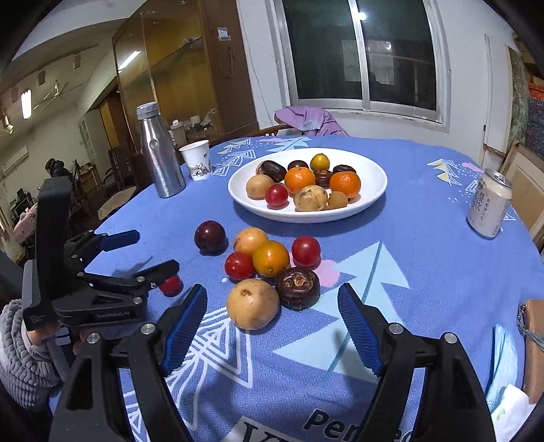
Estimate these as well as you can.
please estimate depth for the spot at pixel (229, 69)
A. 296.5 centimetres B. 209.5 centimetres C. 104.5 centimetres D. 148.0 centimetres
C.
Find the distance between the spot at pixel (146, 167) and the spot at pixel (209, 237).
A. 88.4 centimetres B. 169.8 centimetres C. 326.1 centimetres
B.
I want to know how far the spot at pixel (209, 237) is from the camera.
A. 107.7 centimetres B. 24.6 centimetres C. 11.7 centimetres D. 51.4 centimetres
B.
How much more depth does the spot at pixel (146, 167) have than the spot at pixel (393, 222)?
A. 123.7 centimetres B. 80.3 centimetres
A.
Identify whichever of the spot at pixel (313, 342) and the spot at pixel (123, 83) lies farther from the camera.
A. the spot at pixel (313, 342) B. the spot at pixel (123, 83)
B.
